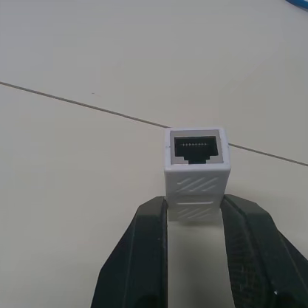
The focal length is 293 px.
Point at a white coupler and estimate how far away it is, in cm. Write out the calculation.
Location: (195, 177)
Edge pixels: (165, 175), (229, 175)
Span in pixels = 229 - 165 = 64 px
True span ≈ 2.0 cm
Depth = focal length × true span / span in pixels = 293 × 2.0 / 64 = 9.2 cm
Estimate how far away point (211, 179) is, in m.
0.091
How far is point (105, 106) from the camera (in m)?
0.157
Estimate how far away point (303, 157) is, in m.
0.138
